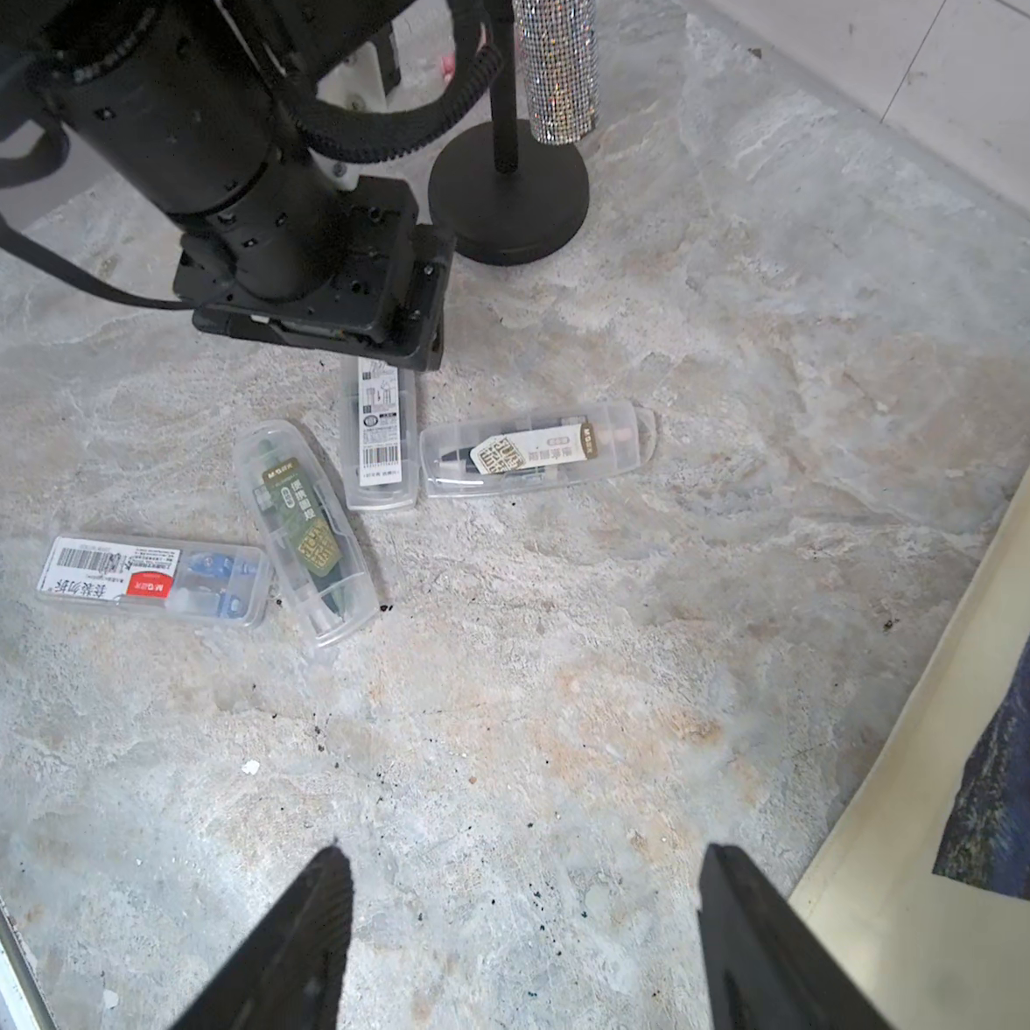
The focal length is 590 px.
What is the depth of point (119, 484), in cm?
37.0
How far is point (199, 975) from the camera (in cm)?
27.9
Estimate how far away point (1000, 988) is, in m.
0.184
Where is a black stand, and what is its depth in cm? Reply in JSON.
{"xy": [509, 185], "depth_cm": 41.5}
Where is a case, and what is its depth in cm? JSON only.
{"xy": [293, 502], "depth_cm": 35.6}
